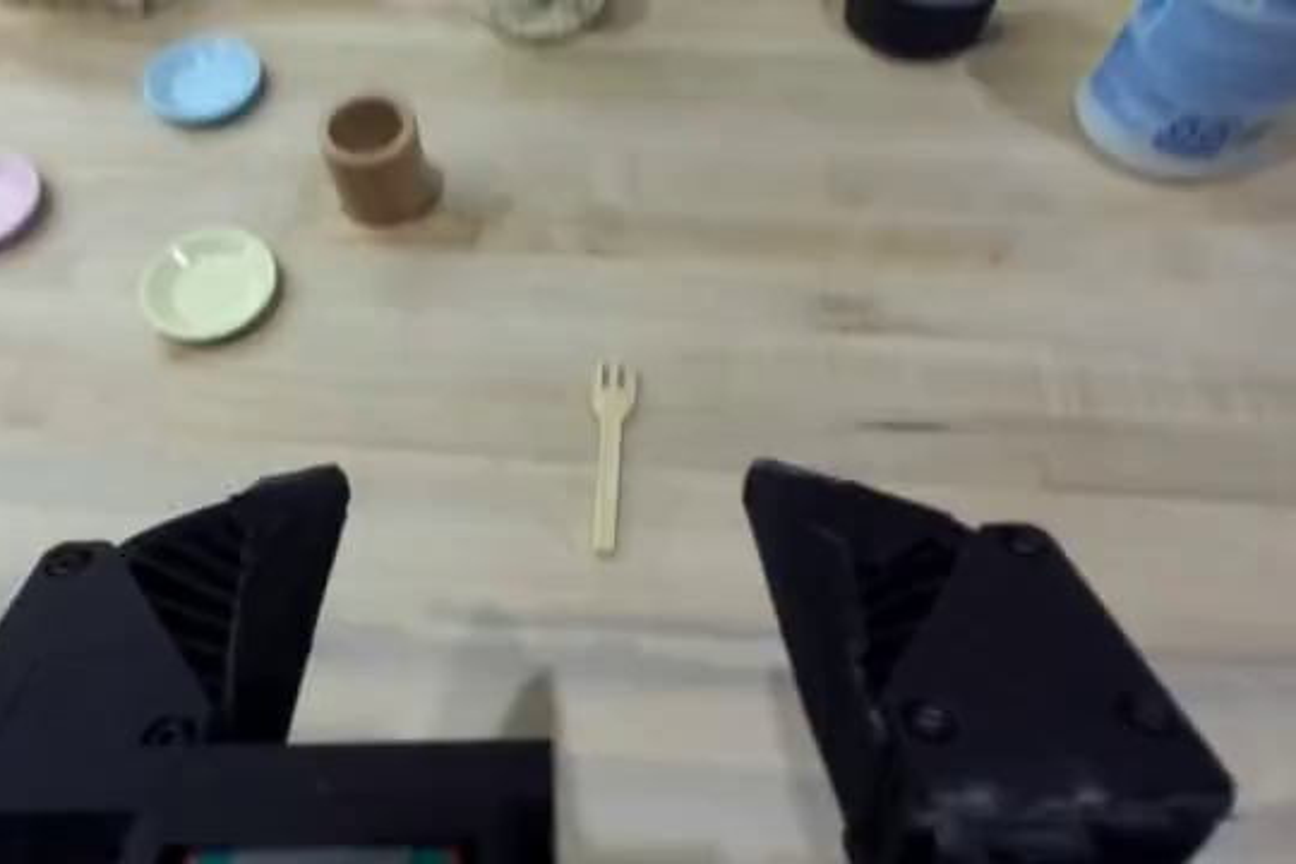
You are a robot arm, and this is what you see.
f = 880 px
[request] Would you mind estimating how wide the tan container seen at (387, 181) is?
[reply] 5.4 cm.
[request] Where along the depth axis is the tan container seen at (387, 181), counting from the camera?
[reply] 50.8 cm.
